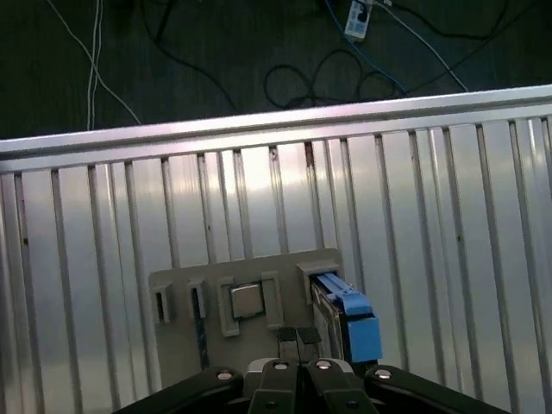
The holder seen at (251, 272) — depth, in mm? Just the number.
366
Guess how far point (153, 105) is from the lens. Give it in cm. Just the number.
121.0
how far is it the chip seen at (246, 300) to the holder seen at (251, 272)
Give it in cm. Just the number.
3.0
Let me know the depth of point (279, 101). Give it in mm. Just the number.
1227
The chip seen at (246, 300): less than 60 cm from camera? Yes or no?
yes
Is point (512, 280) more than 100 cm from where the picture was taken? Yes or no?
no
